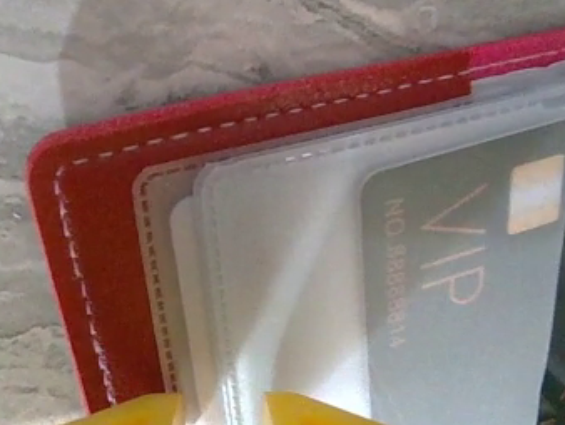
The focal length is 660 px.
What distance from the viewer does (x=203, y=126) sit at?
0.250 feet

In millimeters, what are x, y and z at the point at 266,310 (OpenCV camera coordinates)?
(-2, 13, 88)

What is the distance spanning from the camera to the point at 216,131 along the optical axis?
0.077 meters

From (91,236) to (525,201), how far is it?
0.200ft

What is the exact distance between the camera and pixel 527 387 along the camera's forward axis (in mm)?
117

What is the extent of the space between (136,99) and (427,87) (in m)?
0.037

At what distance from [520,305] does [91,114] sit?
72 millimetres

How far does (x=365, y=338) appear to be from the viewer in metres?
0.097

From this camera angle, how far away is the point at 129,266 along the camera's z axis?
0.079 meters

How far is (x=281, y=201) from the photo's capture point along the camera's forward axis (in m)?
0.082

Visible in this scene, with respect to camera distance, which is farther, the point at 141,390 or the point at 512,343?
the point at 512,343

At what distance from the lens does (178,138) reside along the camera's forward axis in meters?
0.075

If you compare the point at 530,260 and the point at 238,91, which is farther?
the point at 530,260

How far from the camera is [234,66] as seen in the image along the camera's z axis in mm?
80

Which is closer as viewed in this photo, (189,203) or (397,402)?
(189,203)

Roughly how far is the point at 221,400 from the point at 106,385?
1.7 centimetres

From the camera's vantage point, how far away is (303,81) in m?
0.082

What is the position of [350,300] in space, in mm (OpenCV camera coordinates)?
(9, 12, 92)

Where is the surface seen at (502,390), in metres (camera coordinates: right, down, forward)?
(0.036, 0.030, 0.115)

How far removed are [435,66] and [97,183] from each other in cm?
4.6
